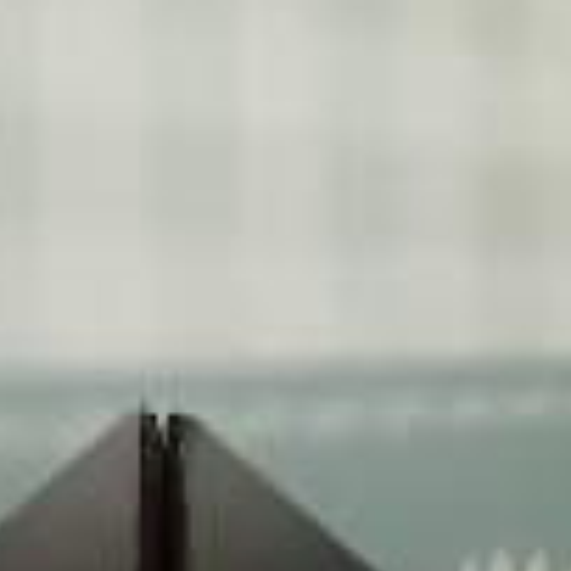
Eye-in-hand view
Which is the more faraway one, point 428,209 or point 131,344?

Farther: point 428,209

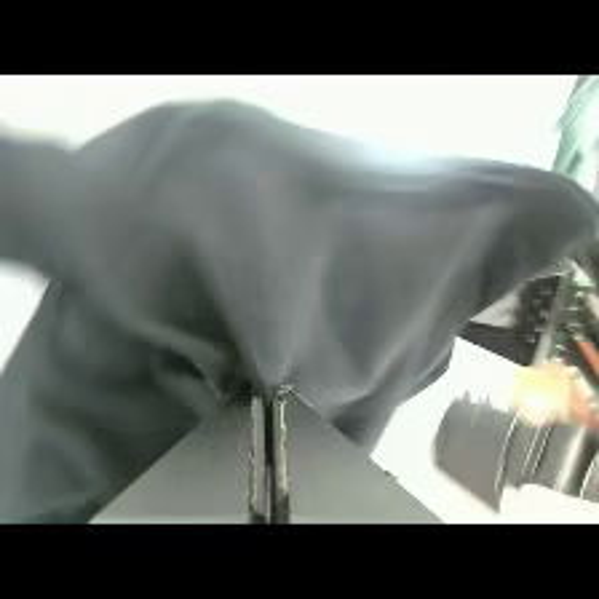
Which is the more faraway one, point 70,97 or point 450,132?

Farther: point 450,132

